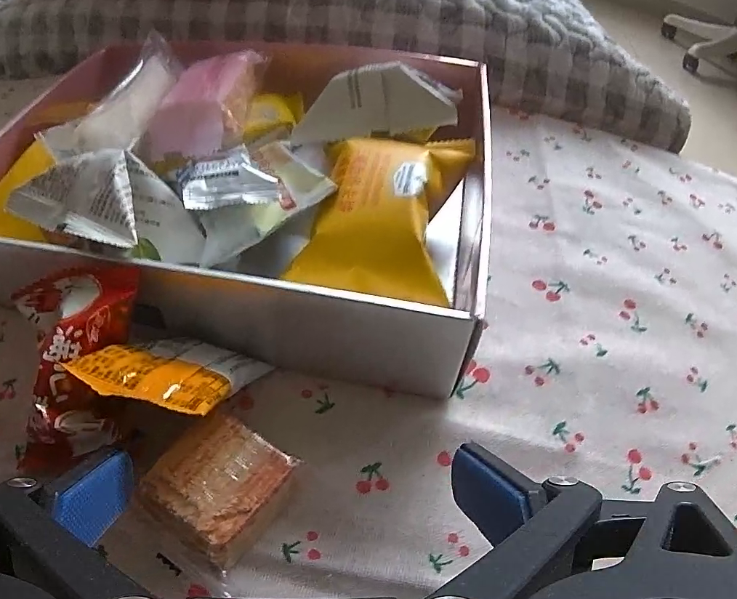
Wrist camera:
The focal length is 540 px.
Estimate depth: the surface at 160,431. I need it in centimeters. 17.3 cm
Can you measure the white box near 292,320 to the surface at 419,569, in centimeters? 9.1 cm
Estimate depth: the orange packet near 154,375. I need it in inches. 6.0 in
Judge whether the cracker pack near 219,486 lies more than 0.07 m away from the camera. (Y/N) Y
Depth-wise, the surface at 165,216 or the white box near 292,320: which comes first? the white box near 292,320
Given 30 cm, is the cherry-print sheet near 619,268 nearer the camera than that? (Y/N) Y
